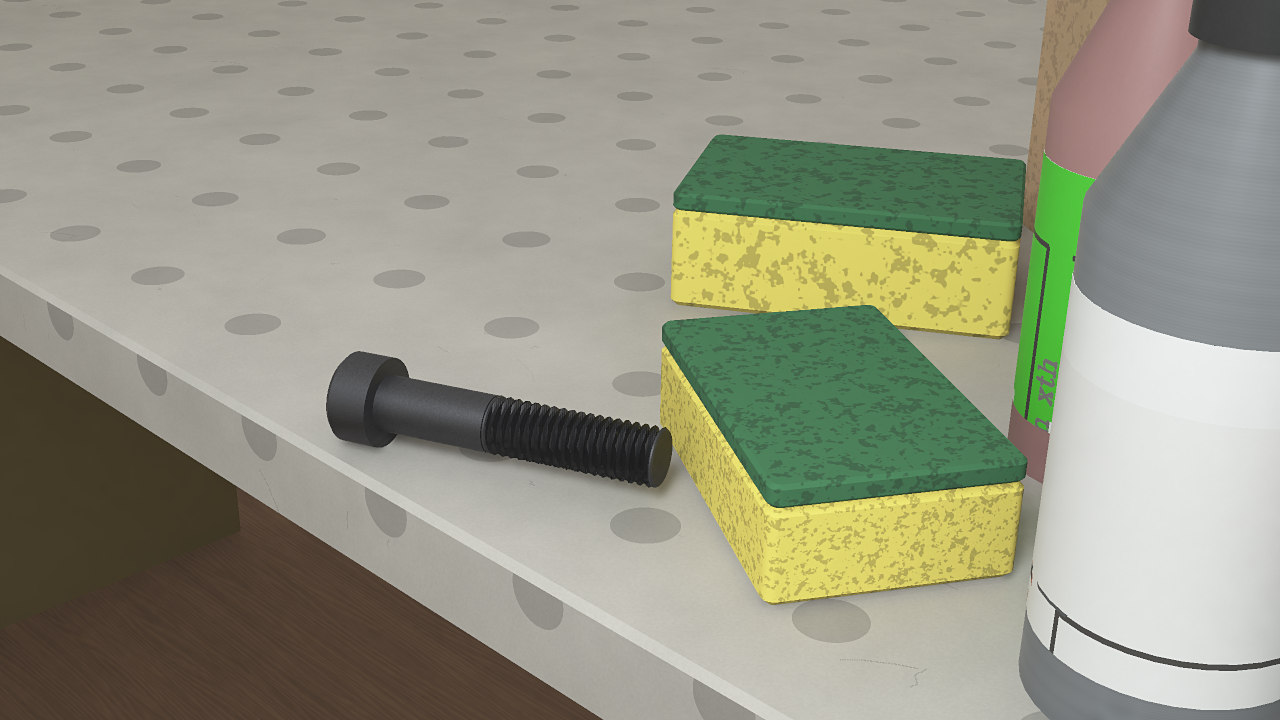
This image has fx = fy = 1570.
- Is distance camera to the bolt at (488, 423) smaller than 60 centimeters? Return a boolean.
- true
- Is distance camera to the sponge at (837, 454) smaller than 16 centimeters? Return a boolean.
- false
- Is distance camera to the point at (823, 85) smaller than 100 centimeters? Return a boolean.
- true
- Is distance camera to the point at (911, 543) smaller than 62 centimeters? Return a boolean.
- true
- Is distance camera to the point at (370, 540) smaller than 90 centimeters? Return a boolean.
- true
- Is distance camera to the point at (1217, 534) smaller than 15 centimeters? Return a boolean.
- false
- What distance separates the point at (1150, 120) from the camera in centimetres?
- 28.5 centimeters
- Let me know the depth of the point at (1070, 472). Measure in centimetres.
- 30.4 centimeters
